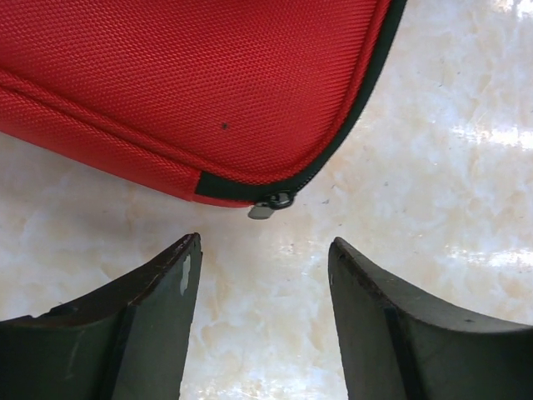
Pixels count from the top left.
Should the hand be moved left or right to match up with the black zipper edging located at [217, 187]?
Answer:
Left
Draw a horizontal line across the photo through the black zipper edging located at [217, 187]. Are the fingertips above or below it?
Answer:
Below
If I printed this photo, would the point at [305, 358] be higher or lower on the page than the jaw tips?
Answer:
Lower
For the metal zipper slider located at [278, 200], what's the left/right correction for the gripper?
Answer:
7 mm right
